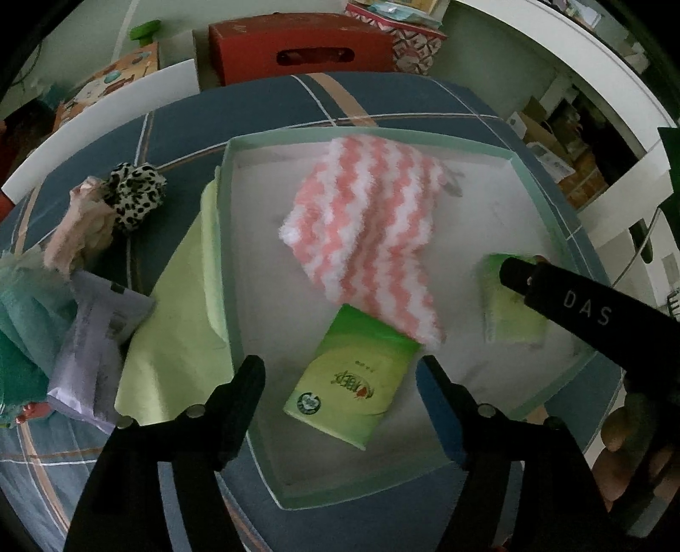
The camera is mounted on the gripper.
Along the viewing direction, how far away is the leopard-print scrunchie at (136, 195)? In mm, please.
Somewhere near 127 millimetres.
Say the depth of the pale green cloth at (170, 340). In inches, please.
Estimated at 5.2 inches.
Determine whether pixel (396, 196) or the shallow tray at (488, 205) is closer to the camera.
Pixel (396, 196), by the look of it.
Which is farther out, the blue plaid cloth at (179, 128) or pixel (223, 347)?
My answer is the blue plaid cloth at (179, 128).
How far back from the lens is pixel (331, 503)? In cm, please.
Looks like 9.7 centimetres.
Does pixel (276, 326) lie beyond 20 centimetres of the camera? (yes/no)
No
